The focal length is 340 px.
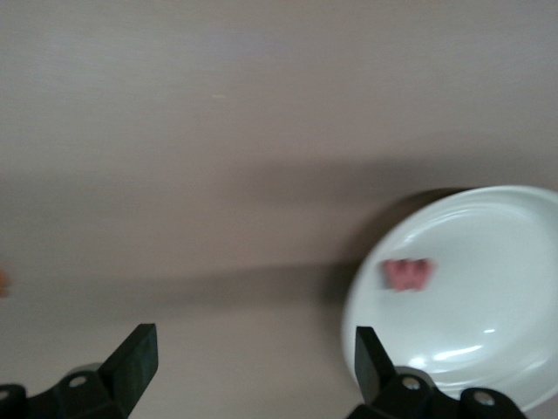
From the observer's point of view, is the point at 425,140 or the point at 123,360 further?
the point at 425,140

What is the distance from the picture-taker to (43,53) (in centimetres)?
21.0

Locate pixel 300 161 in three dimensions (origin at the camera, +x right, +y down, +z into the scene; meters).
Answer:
(0.013, -0.034, 0.234)

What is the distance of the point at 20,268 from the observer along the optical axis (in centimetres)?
24.5

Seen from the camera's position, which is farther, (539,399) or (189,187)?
(539,399)

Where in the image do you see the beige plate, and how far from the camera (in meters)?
(497, 350), 0.277 meters

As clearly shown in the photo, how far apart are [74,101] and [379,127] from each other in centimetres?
20.3

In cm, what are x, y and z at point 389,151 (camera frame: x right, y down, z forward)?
(7.5, -4.1, 23.5)

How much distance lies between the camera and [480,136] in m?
0.235

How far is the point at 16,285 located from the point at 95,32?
18.9 centimetres

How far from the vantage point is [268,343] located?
0.271 meters

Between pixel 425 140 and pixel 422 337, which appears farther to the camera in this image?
pixel 422 337

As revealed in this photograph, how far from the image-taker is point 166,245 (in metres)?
0.246

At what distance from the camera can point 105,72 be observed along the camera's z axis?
8.42 inches

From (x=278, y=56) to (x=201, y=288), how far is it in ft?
0.568

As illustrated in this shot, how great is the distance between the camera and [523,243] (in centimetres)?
25.2

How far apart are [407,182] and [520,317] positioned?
15.0 cm

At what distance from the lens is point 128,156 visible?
22.8cm
